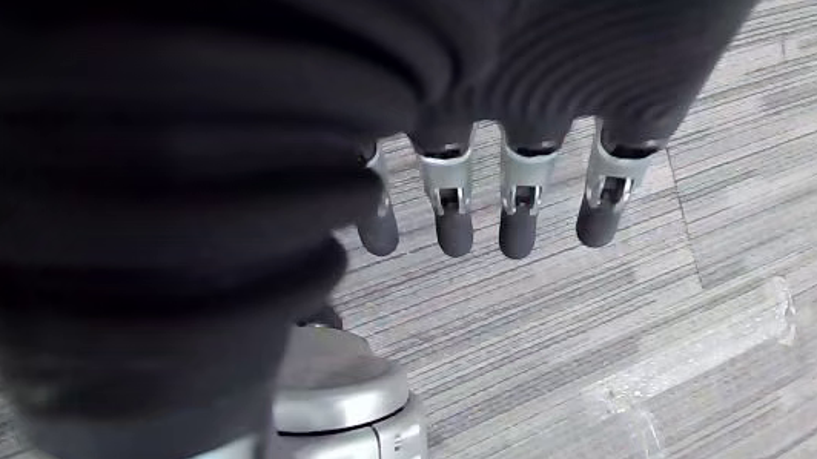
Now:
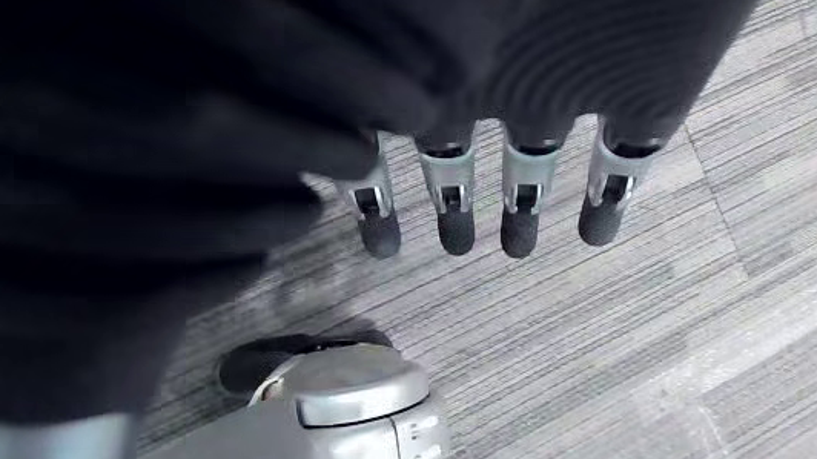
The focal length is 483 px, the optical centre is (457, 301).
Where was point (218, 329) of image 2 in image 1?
hidden
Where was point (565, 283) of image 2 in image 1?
[528, 276]
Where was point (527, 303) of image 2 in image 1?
[489, 293]
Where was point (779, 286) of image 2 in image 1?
[729, 301]
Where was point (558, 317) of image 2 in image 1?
[518, 310]
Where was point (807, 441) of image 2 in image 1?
[735, 450]
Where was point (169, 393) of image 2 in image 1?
hidden
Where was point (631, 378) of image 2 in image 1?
[583, 378]
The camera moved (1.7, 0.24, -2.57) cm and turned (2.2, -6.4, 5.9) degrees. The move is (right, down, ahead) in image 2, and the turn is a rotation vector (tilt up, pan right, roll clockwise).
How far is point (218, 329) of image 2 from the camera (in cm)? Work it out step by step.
Same point in image 1: hidden, so can't triangulate
Estimated depth ≈ 53.4 cm
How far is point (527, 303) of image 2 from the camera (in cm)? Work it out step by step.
Same point in image 1: (489, 293)
Lens distortion: small
With the camera's turn undone = (489, 293) rotated by (-2.2, 6.4, -5.9) degrees = (544, 305)
Disparity in x = 544 - 527 = 17 px
Pixels from centre = 544 - 457 = 87 px
Depth = (focal length · move right - pixels from centre · move ahead) / disparity = (483 · 1.7 - 87 · (-2.57)) / 17 = (821.1 - (-223.59)) / 17 = 1044.69 / 17 = 61.5 cm
